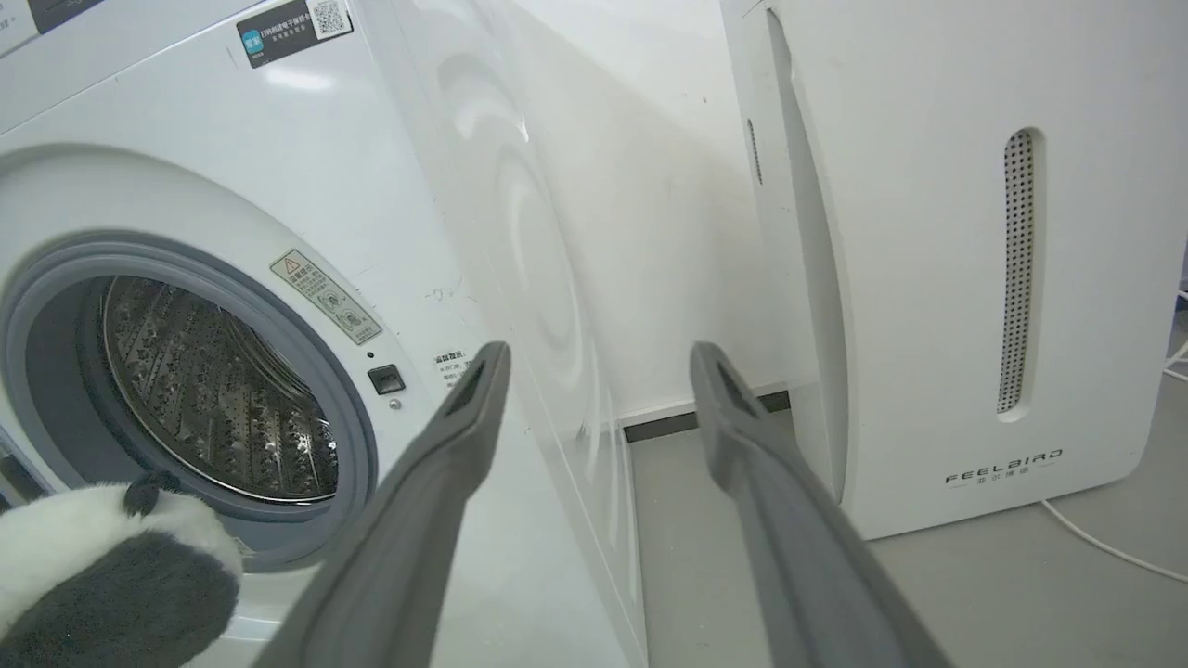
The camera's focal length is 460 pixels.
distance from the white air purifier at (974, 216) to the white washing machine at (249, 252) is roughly 23.9 inches
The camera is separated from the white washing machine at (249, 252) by 12.4 inches.
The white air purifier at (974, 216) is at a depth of 16.3 inches.
